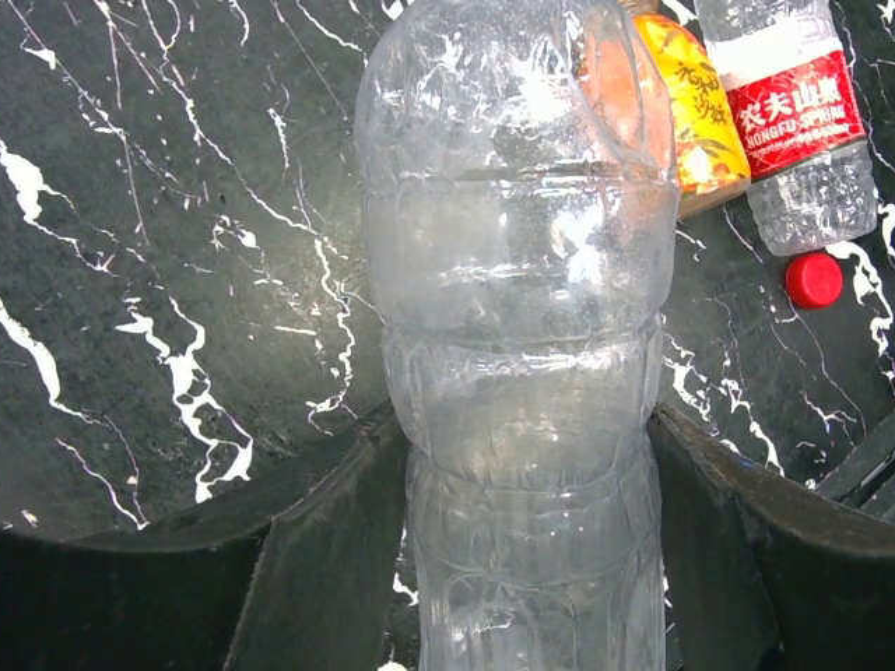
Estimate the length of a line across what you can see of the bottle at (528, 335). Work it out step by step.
True size ≈ 5.6 cm
Edges: (383, 335), (662, 335)
Apparent size = 662 − 383 = 279 px
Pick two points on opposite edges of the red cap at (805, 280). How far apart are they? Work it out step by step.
True size ≈ 3.4 cm
Edges: (786, 280), (842, 280)
Apparent size = 842 − 786 = 56 px
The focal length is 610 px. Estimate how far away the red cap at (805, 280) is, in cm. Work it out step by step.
Depth = focal length × true size / apparent size = 610 × 3.4 / 56 = 37.0 cm
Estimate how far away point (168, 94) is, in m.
0.258
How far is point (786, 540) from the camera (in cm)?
6.6
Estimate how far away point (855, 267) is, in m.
0.372
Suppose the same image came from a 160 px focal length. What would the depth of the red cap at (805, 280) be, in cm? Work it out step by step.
Depth = focal length × true size / apparent size = 160 × 3.4 / 56 = 9.7 cm
